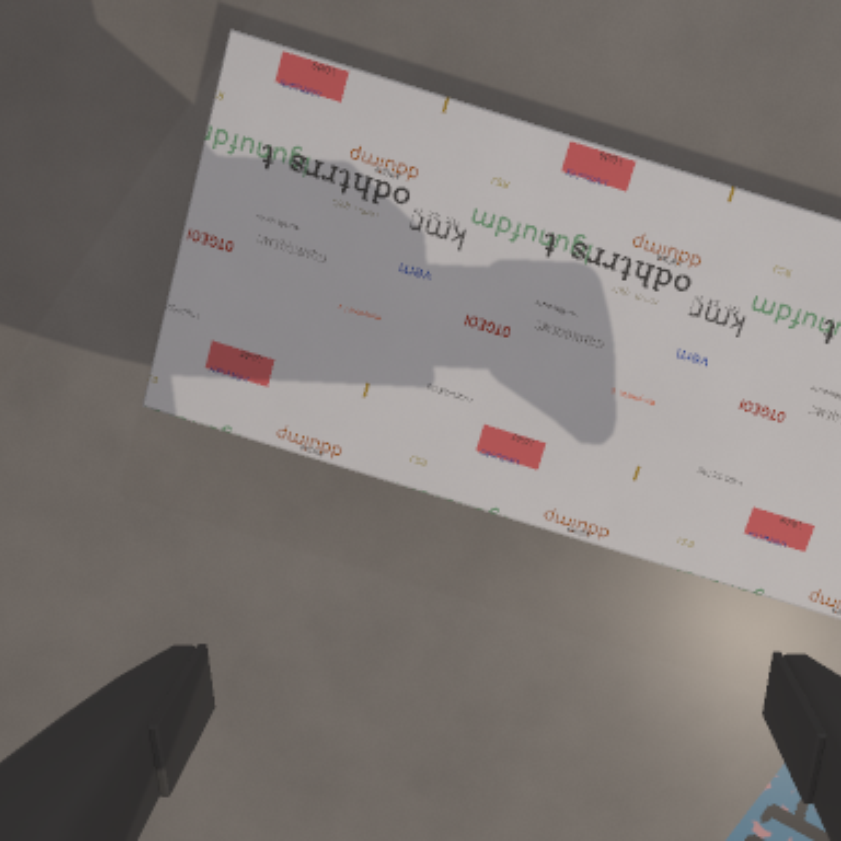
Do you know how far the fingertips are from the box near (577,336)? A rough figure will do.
104 millimeters
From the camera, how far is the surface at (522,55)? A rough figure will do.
229 millimeters
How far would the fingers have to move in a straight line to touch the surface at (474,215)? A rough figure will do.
126 millimeters
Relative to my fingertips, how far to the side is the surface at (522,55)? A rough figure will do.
Right 9 millimeters
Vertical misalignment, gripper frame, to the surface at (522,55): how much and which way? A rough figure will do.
Up 122 millimeters
